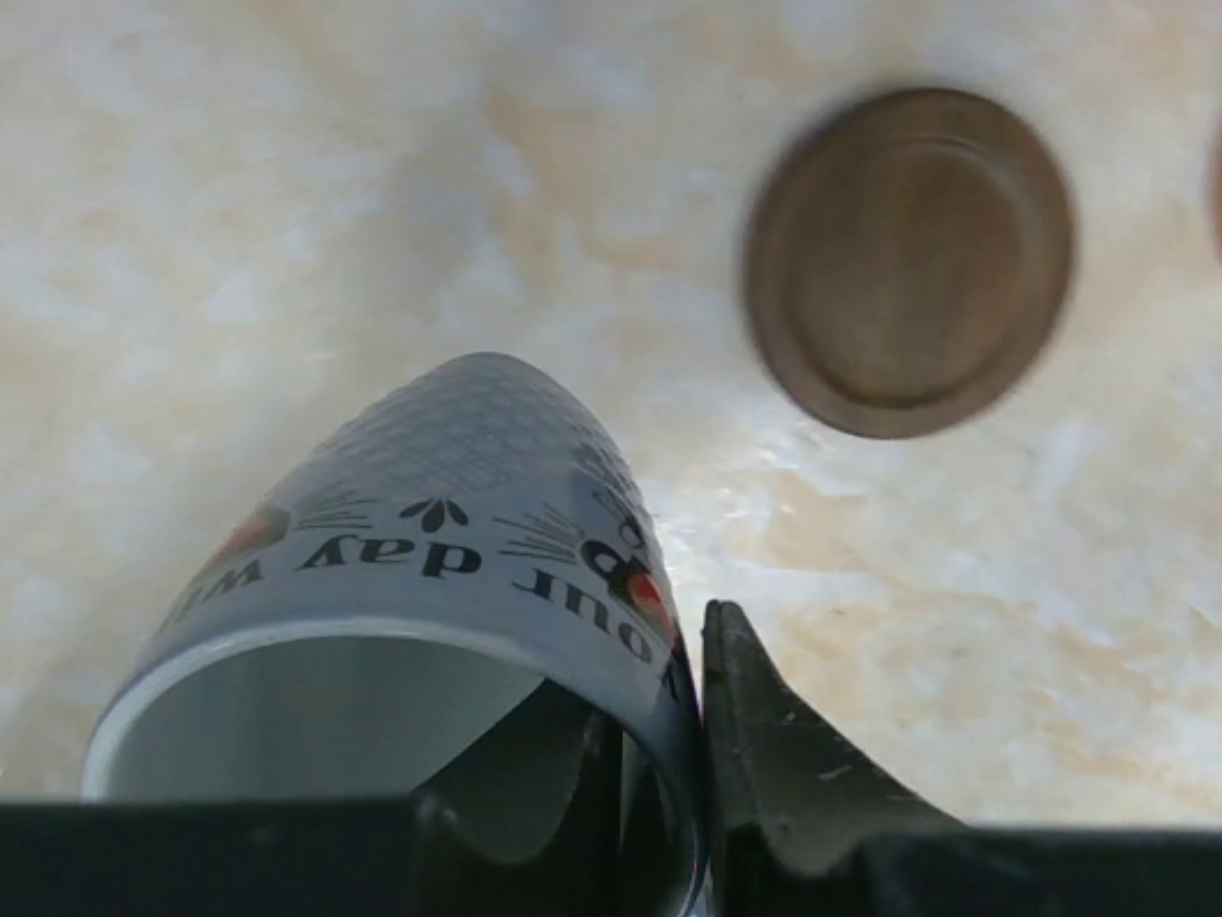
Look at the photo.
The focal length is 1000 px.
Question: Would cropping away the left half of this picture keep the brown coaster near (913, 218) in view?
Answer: yes

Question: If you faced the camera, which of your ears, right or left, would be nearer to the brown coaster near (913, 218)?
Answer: left

